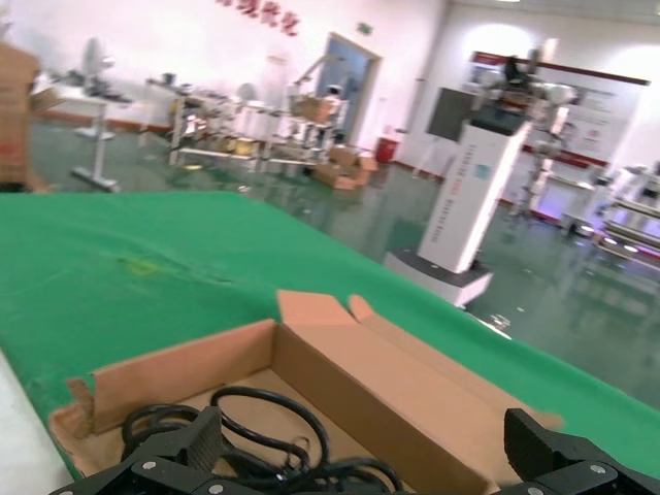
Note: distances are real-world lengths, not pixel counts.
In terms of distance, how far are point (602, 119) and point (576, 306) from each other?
3451 mm

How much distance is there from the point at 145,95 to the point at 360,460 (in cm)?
465.2

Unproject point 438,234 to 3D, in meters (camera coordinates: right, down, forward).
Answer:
(0.637, -0.092, 2.418)

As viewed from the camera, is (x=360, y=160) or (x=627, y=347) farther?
(x=360, y=160)

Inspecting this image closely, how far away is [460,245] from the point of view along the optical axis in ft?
7.785

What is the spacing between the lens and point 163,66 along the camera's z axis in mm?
4143

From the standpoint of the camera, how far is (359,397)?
1.171 feet

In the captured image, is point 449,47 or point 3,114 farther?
point 449,47

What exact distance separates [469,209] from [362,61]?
4.306 m

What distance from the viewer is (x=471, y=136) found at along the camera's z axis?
7.344ft

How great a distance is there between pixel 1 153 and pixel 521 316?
3.302 m

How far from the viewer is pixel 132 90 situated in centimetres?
404.0

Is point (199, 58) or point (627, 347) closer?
point (627, 347)

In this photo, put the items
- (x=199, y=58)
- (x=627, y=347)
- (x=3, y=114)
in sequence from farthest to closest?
1. (x=199, y=58)
2. (x=627, y=347)
3. (x=3, y=114)

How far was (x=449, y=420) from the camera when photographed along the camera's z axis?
1.260 ft

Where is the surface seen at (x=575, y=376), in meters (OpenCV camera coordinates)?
(0.348, 0.181, 0.571)

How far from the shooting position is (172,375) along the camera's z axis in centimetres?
32.7

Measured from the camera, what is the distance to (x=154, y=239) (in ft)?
2.031

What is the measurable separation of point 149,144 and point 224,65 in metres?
1.232

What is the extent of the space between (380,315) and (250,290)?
0.631 feet

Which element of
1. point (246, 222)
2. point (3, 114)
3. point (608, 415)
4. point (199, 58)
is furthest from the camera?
point (199, 58)

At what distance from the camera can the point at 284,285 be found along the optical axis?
0.600 metres

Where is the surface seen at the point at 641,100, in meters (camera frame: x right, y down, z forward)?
(3.907, -1.887, 5.038)
